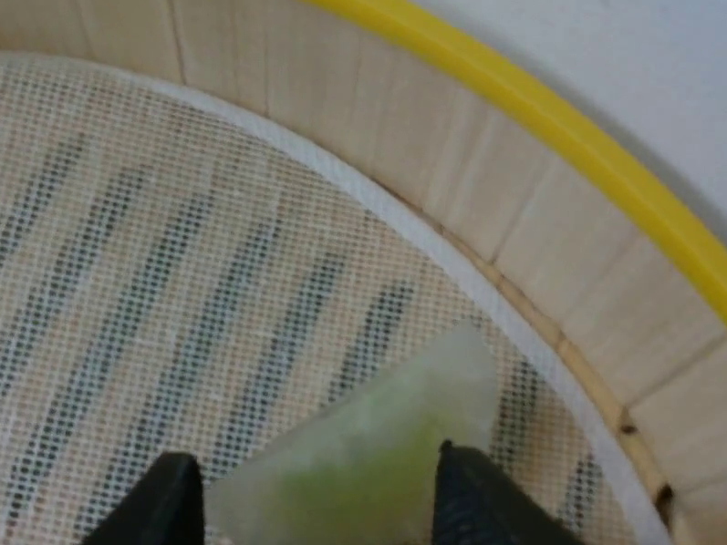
How far does the camera sit from the point at <588, 488>?
A) 9 cm B) 14 cm
B)
For this image, is the camera closer to the point at <291, 544> or not, when compared with the point at <210, 210>?
A) No B) Yes
B)
Is it the point at <399, 29> or the point at <41, 190> that's closer to the camera?
A) the point at <399, 29> B) the point at <41, 190>
A)
Report the depth value at the point at <157, 395>.
A) 8 cm B) 2 cm C) 14 cm D) 4 cm
C)
How far from the camera would you say the point at <396, 513> is?
A) 63 cm B) 29 cm C) 13 cm
C)
